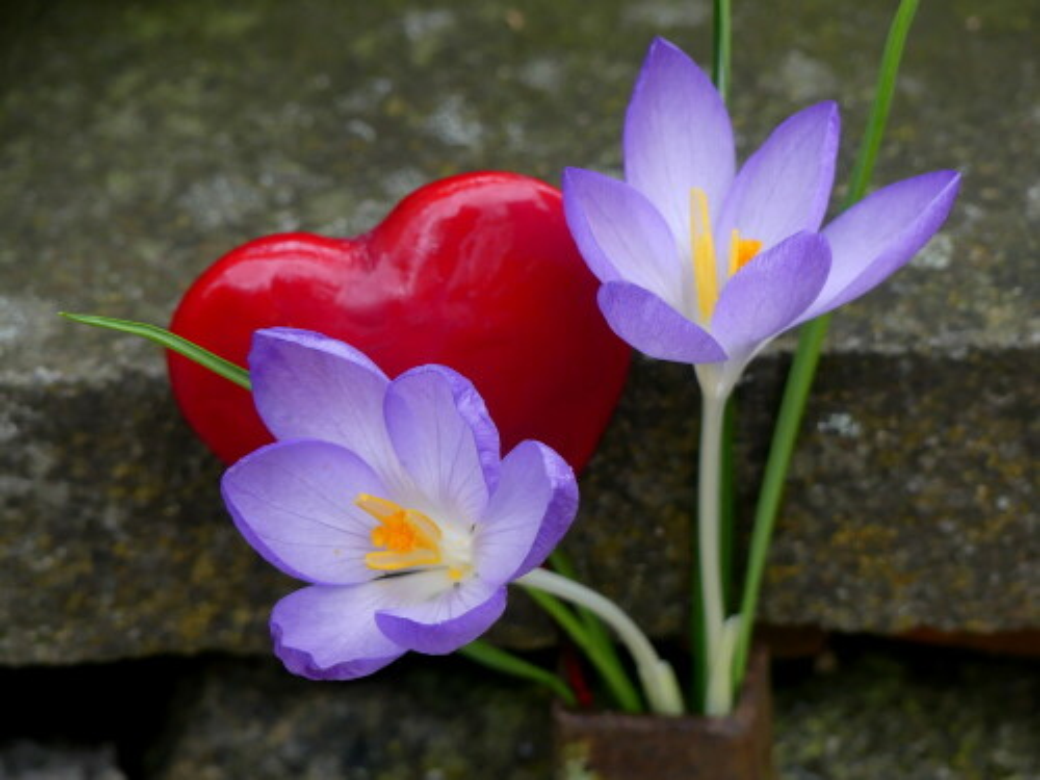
What's the real length of the yellow anther located at column 704, row 252, longest dimension? Answer: 0.8 in
Work out how long the green stem located at column 710, row 546 is. Answer: 2.2 in
Grasp planning: width of the purple crocus flower located at column 731, row 223? Answer: 2.3 in
Would you mind estimating how wide the crocus petal located at column 677, row 136 is? Answer: 0.7 in
How long is the red ceramic heart from one end to the other? Answer: 2.8 in
Guess how far the green leaf located at column 169, row 344 is from the lens. Answer: 13.6 in
camera to the crocus petal located at column 677, row 136 distance pls Answer: 14.2 in
